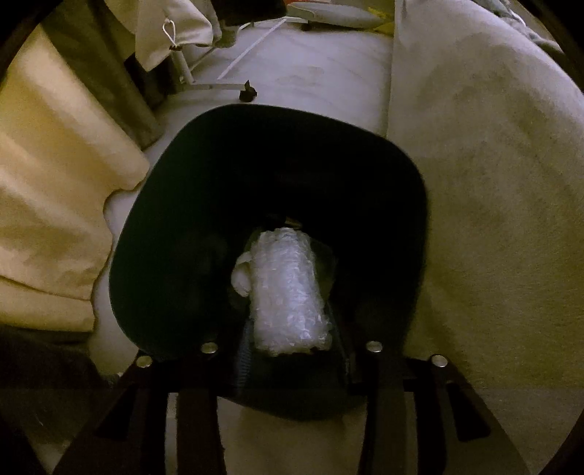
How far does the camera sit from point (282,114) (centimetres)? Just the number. 16.8
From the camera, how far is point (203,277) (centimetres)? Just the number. 28.4
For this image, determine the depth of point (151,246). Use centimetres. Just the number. 17.6
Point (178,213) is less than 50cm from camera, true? Yes
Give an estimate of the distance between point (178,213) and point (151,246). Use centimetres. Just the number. 4.6
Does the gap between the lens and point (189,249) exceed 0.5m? No
